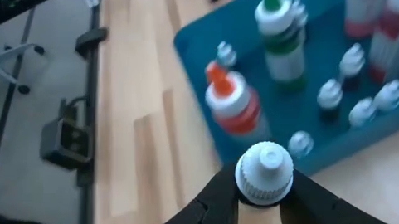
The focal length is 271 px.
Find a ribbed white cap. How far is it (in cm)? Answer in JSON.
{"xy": [246, 184], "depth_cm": 8.3}
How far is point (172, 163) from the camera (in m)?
0.289
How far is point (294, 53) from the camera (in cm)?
23.1
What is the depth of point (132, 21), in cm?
43.0
